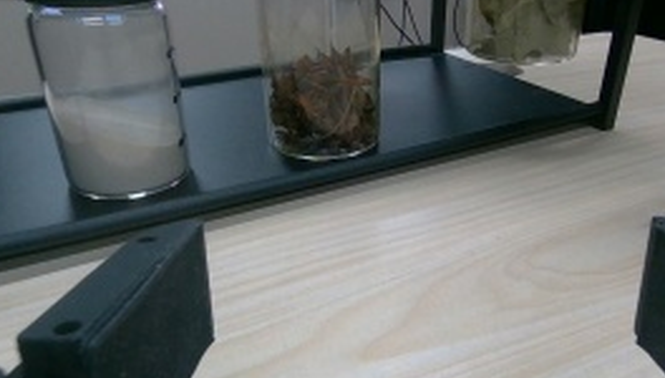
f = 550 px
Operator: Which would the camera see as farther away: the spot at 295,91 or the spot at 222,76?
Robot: The spot at 222,76
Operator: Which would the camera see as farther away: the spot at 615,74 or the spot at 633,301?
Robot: The spot at 615,74
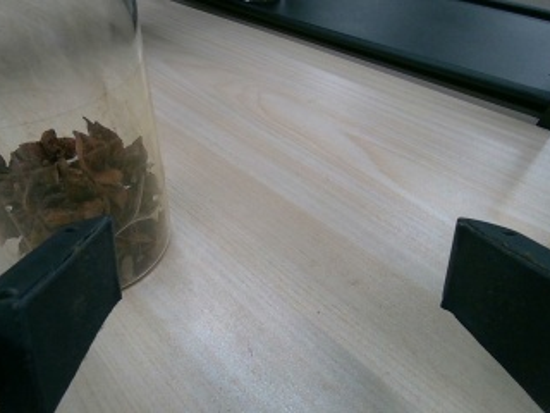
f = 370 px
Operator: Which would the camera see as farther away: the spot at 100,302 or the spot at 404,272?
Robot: The spot at 404,272
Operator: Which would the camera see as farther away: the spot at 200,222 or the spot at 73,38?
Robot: The spot at 200,222
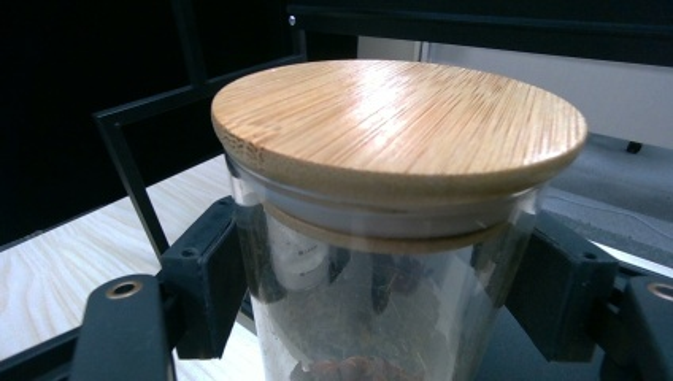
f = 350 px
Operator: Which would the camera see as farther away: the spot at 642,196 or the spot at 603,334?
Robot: The spot at 642,196
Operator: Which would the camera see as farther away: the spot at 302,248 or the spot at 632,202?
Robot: The spot at 632,202
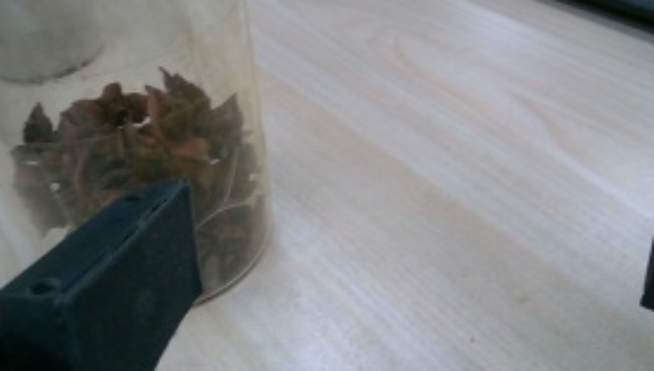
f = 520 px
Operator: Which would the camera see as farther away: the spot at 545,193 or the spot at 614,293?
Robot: The spot at 545,193
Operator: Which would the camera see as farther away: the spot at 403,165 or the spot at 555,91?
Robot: The spot at 555,91
